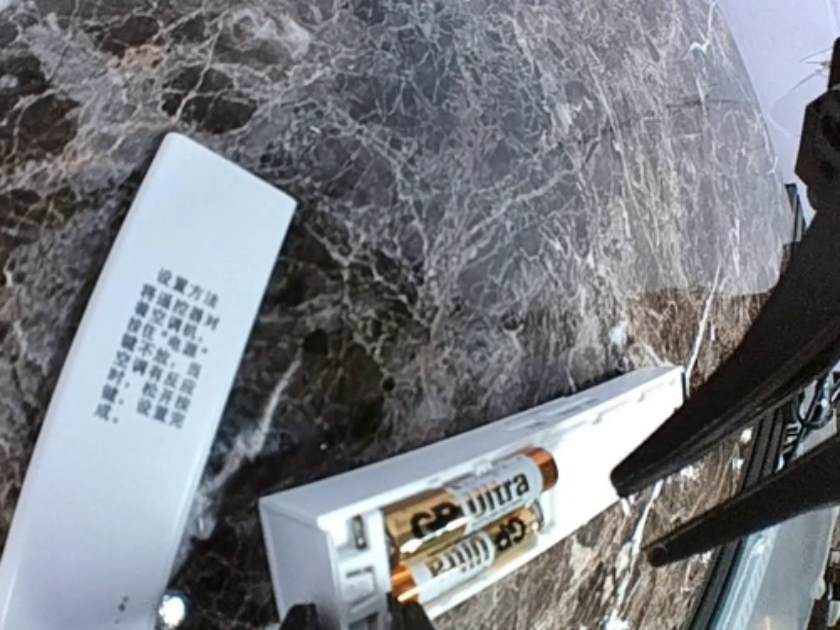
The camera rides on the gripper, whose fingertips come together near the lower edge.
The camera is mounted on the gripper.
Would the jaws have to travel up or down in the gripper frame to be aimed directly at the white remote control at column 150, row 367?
up

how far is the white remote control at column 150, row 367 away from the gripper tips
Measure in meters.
0.057 m

